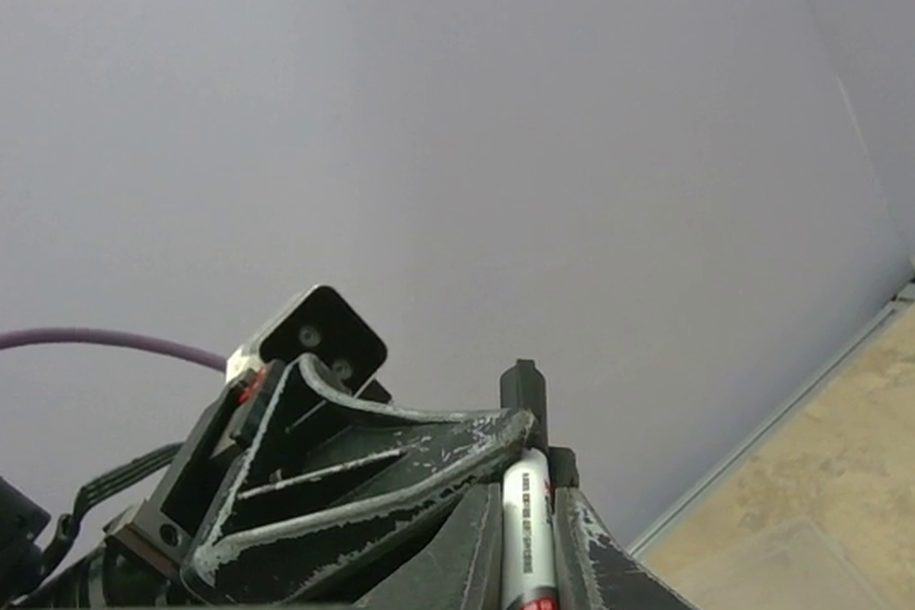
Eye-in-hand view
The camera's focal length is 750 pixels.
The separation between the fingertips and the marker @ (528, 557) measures 3.1 cm.
